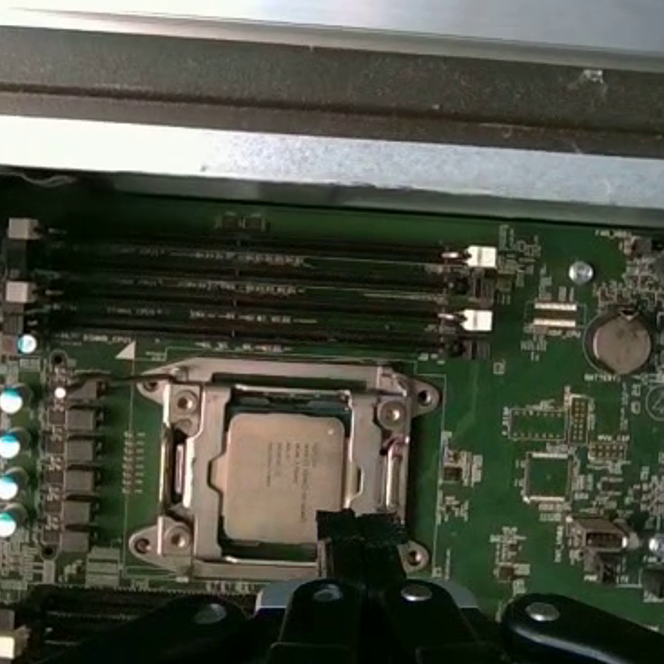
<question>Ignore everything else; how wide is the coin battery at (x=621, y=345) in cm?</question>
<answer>Around 2.4cm across.</answer>
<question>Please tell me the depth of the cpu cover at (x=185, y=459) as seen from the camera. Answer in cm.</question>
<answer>That's 24.0cm.</answer>
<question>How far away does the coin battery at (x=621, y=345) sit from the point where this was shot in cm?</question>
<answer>Its depth is about 24.5cm.</answer>
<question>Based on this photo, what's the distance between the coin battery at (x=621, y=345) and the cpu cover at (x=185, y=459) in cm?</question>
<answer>Roughly 15.3cm.</answer>
